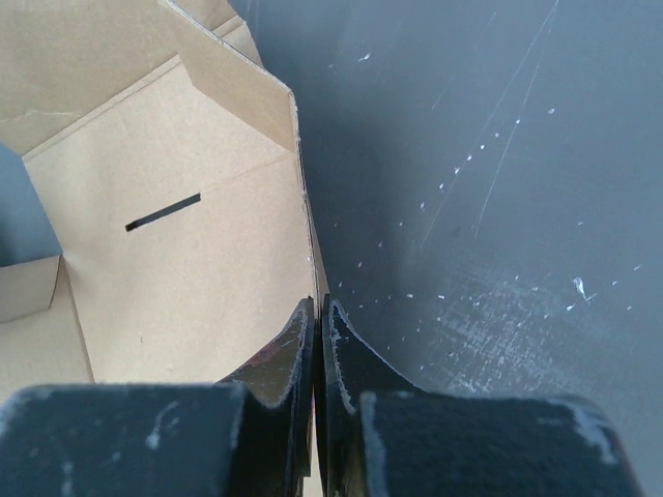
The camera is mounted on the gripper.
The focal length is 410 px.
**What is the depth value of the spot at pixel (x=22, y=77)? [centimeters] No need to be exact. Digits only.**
23

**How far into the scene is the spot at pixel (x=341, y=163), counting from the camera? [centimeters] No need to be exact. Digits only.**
22

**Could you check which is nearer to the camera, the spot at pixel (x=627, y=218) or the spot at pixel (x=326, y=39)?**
spot at pixel (x=627, y=218)

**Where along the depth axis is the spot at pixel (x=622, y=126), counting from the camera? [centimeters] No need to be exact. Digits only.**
19

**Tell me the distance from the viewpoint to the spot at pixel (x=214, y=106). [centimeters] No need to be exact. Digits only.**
23

